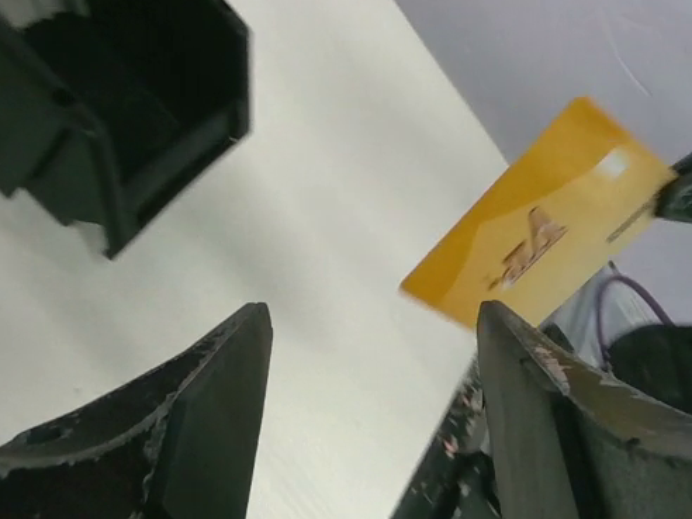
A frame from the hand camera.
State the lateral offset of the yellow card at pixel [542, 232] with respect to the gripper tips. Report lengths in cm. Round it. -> Roughly 5 cm to the right.
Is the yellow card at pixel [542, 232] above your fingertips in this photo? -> Yes.
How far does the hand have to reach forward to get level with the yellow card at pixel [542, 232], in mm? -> 40 mm in the pointing direction.
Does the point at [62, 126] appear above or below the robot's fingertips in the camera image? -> The point at [62, 126] appears above the robot's fingertips in the camera image.
